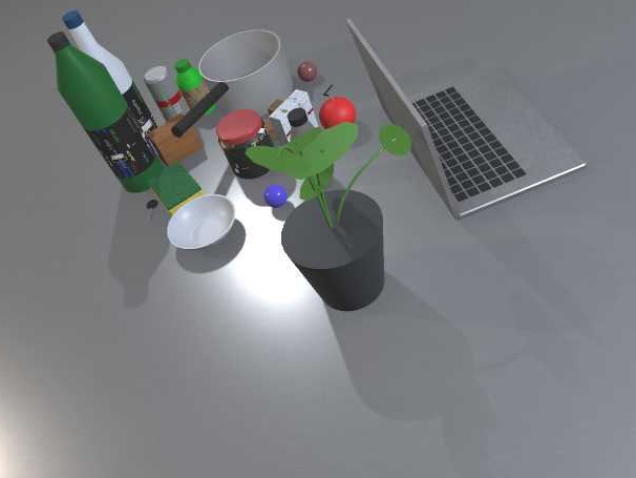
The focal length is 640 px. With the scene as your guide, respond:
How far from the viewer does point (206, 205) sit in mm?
1116

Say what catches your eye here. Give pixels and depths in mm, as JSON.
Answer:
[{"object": "bottle", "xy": [191, 84], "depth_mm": 1273}, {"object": "ball", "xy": [306, 71], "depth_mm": 1281}, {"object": "can", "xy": [165, 92], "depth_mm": 1229}, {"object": "block", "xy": [173, 145], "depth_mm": 1219}]

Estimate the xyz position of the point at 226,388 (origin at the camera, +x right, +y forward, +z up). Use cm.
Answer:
(-12.6, 88.1, -20.5)

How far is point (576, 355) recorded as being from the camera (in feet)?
2.565

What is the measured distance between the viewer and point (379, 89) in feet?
3.531

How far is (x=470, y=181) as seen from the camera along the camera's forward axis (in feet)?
3.271

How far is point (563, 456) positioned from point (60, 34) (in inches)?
37.03

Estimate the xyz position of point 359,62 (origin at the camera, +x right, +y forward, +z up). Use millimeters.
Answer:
(84, 1308, 358)

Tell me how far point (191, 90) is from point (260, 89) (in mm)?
150

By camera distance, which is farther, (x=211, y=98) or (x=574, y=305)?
(x=211, y=98)

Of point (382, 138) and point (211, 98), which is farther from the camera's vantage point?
point (211, 98)

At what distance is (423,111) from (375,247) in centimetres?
40.6

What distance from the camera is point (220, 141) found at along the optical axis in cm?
111.6

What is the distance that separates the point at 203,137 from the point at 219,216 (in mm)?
248

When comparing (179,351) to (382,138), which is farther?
(179,351)

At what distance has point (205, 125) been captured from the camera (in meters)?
1.305

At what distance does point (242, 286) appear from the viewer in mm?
995

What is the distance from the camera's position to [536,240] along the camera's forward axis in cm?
90.9
